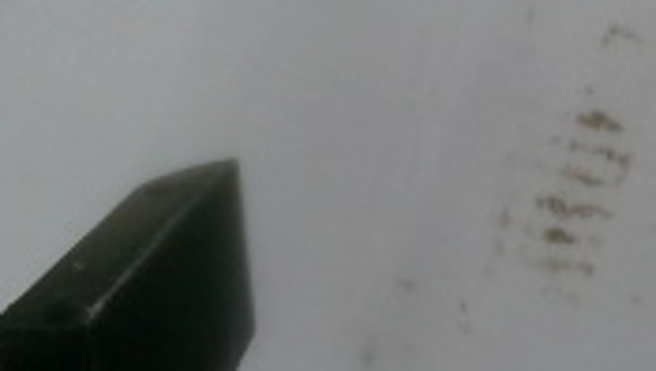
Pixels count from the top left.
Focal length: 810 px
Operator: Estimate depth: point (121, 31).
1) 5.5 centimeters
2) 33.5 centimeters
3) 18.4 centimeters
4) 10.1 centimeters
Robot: 2)
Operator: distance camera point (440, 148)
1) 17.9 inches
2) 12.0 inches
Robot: 2)
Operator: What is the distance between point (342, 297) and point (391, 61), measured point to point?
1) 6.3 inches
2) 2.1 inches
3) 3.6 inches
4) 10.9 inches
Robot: 3)
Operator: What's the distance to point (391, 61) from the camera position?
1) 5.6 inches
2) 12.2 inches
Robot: 2)
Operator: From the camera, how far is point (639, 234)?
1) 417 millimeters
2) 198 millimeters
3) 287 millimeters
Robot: 3)
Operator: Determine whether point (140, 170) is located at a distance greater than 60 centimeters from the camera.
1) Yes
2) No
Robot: 2)
